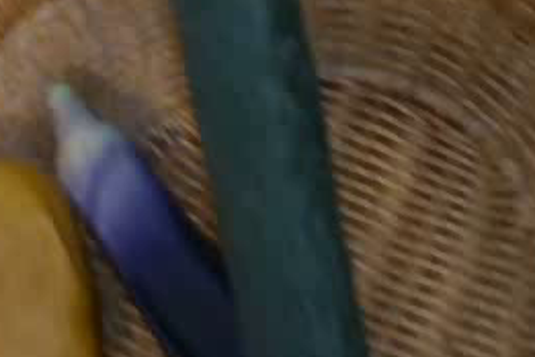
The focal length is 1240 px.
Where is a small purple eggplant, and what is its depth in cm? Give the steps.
Location: (148, 245)
Edge pixels: (111, 262), (185, 215)
Size in the image = sqrt((185 - 111)^2 + (262 - 215)^2) = 88 px
Actual size ≈ 2.9 cm
Distance from the camera = focal length * actual size / size in the image = 1240 * 2.9 / 88 = 40.9 cm
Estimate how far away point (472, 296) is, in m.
0.404
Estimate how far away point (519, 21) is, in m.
0.394
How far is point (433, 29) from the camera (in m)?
0.418
